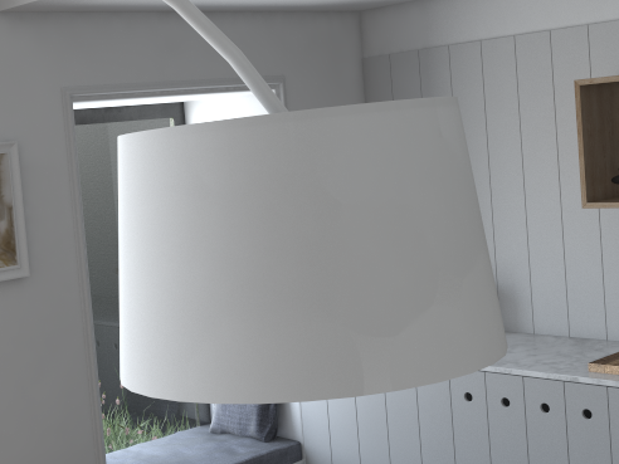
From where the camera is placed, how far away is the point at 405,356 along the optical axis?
114 cm

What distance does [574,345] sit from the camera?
442 centimetres

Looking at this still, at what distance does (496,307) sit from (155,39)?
3.13 meters

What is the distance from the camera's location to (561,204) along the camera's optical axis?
4.52 m

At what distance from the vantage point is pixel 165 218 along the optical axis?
1.17 m

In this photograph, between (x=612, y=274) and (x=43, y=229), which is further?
(x=612, y=274)

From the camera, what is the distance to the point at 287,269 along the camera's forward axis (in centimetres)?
112

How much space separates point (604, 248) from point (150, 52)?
73.5 inches

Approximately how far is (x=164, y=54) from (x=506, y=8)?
138 cm

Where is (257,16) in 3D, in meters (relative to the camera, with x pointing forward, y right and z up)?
(4.59, -0.22, 0.89)

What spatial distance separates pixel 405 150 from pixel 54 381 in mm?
2941

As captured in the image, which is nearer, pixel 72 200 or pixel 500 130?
pixel 72 200

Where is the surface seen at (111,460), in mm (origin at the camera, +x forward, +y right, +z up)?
(4633, -827, -967)

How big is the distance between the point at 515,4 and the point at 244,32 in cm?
106

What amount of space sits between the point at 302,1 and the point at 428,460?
72.4 inches

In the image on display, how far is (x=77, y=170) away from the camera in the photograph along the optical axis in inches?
155

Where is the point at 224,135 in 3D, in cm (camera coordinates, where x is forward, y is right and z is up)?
(114, -9, 10)

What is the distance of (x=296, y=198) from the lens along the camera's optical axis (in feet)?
3.69

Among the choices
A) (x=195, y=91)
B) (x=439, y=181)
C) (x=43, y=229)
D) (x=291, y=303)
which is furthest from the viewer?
(x=195, y=91)

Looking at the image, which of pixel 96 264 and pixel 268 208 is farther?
pixel 96 264

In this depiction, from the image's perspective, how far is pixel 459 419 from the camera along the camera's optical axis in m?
4.26

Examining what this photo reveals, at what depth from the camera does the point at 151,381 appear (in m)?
1.20

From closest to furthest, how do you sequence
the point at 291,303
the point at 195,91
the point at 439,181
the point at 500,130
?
1. the point at 291,303
2. the point at 439,181
3. the point at 195,91
4. the point at 500,130
